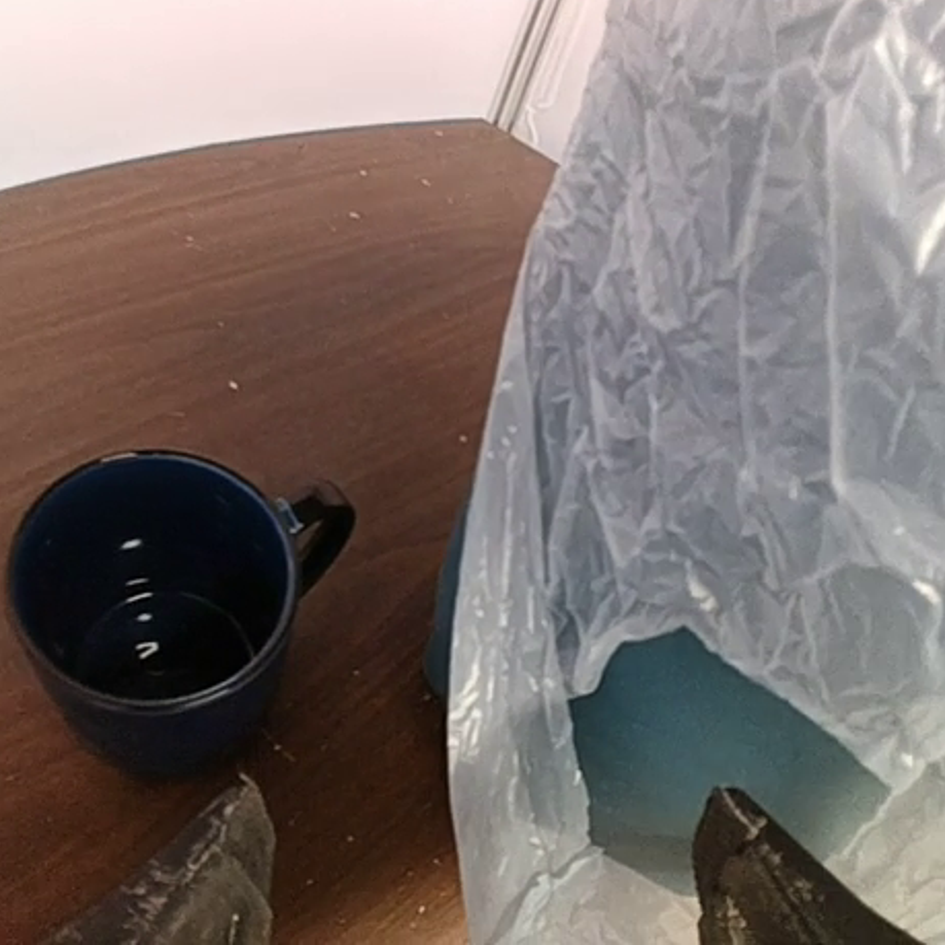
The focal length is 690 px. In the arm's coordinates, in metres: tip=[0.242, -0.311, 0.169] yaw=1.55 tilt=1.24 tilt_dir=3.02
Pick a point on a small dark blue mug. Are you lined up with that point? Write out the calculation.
Small dark blue mug: at (159, 575)
Going straight down, the gripper lands at: (349, 939)
Offset right in the image ~ -0.091 m
Offset up in the image ~ 0.115 m
Image right, in the arm's axes = (cos(yaw), sin(yaw)) = (cos(1.55), sin(1.55)) = (0.021, 1.000)
Image up, in the arm's axes = (-sin(yaw), cos(yaw)) = (-1.000, 0.021)
Move = offset right * image right + offset up * image up = -0.091 * (0.021, 1.000) + 0.115 * (-1.000, 0.021) = (-0.117, -0.089) m
Target = tip + move = (0.242, -0.311) + (-0.117, -0.089) = (0.125, -0.400) m
Distance to move = sqrt((-0.117)**2 + (-0.089)**2) = 0.147 m
Lined up (within 0.02 m)? 0.147 >= 0.02, so no
